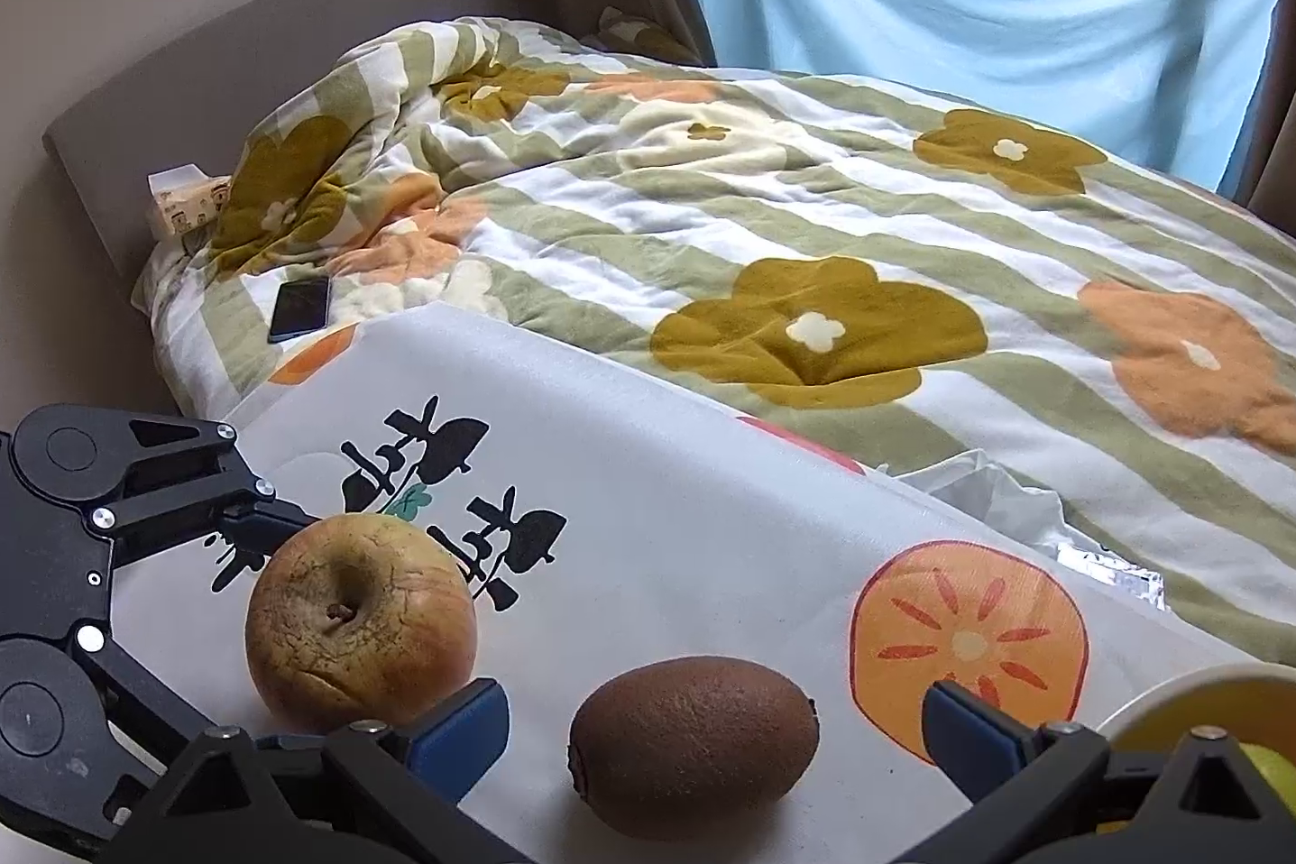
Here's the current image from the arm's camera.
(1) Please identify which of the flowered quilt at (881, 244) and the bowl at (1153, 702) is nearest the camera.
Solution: bowl
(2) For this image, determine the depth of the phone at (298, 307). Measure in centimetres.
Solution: 72.5
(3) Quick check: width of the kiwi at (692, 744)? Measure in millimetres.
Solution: 69
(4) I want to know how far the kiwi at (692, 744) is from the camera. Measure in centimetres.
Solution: 16.5
